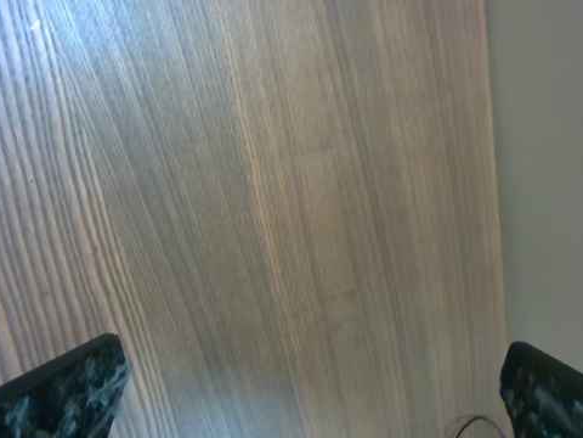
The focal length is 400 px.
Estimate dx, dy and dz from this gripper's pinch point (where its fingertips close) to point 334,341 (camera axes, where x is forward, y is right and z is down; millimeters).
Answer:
(353, 44, 106)

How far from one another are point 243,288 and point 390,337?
216mm

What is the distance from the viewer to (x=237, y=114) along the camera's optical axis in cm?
36.5

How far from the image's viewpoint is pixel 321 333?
43.7 cm

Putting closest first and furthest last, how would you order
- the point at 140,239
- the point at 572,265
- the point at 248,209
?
the point at 140,239 → the point at 248,209 → the point at 572,265

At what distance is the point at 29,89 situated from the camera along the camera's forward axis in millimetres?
291

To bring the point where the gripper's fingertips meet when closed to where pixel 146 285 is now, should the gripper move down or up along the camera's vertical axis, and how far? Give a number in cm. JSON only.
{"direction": "down", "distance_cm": 2.2}

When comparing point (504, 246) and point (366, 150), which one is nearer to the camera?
point (366, 150)

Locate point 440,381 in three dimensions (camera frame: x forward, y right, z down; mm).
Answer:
(547, 213, 232)

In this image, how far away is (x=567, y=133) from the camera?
0.471 metres

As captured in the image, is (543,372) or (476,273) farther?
(476,273)

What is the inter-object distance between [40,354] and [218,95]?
252 millimetres

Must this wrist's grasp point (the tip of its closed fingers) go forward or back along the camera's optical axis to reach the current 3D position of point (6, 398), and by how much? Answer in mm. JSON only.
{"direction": "back", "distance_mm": 30}

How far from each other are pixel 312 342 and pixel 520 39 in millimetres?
462

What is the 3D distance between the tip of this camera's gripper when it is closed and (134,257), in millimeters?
278

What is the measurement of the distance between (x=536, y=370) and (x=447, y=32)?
50.2cm

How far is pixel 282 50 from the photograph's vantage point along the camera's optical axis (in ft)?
1.242

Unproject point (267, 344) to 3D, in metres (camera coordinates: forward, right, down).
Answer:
(0.407, -0.024, 0.129)

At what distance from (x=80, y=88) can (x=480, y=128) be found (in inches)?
18.81

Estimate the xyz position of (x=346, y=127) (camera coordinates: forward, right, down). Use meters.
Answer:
(0.424, 0.060, -0.099)

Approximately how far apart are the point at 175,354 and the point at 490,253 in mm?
458

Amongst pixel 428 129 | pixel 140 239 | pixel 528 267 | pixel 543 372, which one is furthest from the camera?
pixel 528 267

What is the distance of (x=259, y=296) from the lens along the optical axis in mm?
396

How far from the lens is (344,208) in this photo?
433 millimetres

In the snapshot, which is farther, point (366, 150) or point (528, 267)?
point (528, 267)

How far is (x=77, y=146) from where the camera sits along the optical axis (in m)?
0.309

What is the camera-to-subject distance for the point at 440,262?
0.520 m
